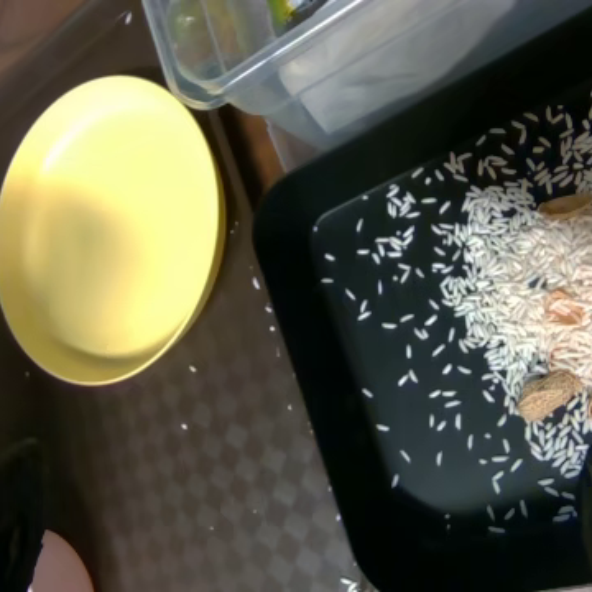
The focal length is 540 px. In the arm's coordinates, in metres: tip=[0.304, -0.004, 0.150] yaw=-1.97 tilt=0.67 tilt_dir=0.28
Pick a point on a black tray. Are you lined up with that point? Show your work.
Black tray: pixel (428, 548)
Where the gripper would land, going straight down: (468, 399)
Gap right in the image ≈ -0.018 m
Gap up in the image ≈ -0.067 m
Image right, in the arm's axes = (cos(yaw), sin(yaw)) = (cos(-1.97), sin(-1.97)) = (-0.389, -0.921)
Image up, in the arm's axes = (-sin(yaw), cos(yaw)) = (0.921, -0.389)
Move = gap right * image right + gap up * image up = -0.018 * (-0.389, -0.921) + (-0.067) * (0.921, -0.389) = (-0.055, 0.043) m
Goal = tip + move = (0.304, -0.004) + (-0.055, 0.043) = (0.249, 0.039) m
Length of the move = sqrt((-0.055)^2 + 0.043^2) = 0.070 m
Lined up (within 0.02 m)? 0.070 >= 0.02, so no
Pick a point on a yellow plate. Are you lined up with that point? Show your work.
Yellow plate: pixel (109, 219)
Where the gripper would land, going straight down: (468, 399)
Gap right in the image ≈ -0.215 m
Gap up in the image ≈ 0.098 m
Image right, in the arm's axes = (cos(yaw), sin(yaw)) = (cos(-1.97), sin(-1.97)) = (-0.389, -0.921)
Image up, in the arm's axes = (-sin(yaw), cos(yaw)) = (0.921, -0.389)
Move = gap right * image right + gap up * image up = -0.215 * (-0.389, -0.921) + 0.098 * (0.921, -0.389) = (0.174, 0.160) m
Goal = tip + move = (0.304, -0.004) + (0.174, 0.160) = (0.478, 0.156) m
Length of the move = sqrt(0.174^2 + 0.160^2) = 0.236 m
Lined up (within 0.02 m)? 0.236 >= 0.02, so no
